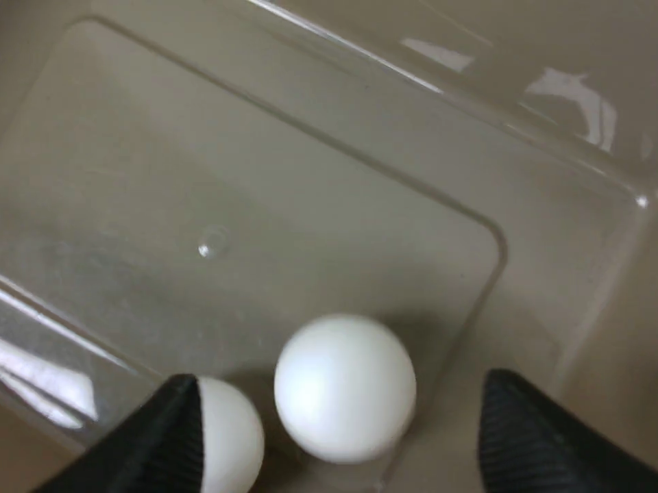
Operator: The spot at (526, 23) further away than the box floor at pixel (210, 206)? Yes or no?
Robot: no
Operator: What's the depth to the spot at (435, 389)? Roughly is fine.
Robot: 0.20 meters
Operator: What's the depth of the spot at (597, 208) in this frame? Roughly is fine.
Robot: 0.20 meters
Operator: How far would I have to move to get from the spot at (585, 207) to the box floor at pixel (210, 206) in a straight line? Roughly is fine.
Robot: 0.12 meters
Operator: Please give distance of the spot at (116, 406) from the spot at (435, 389). Roughly is fine.
Robot: 0.10 meters
Operator: what is distance of the spot at (116, 406) to the camera
Roughly is fine.
Robot: 0.20 meters
Operator: Report the point-to-point distance between the spot at (526, 23) and the spot at (207, 66). Roughly is fine.
Robot: 0.11 meters
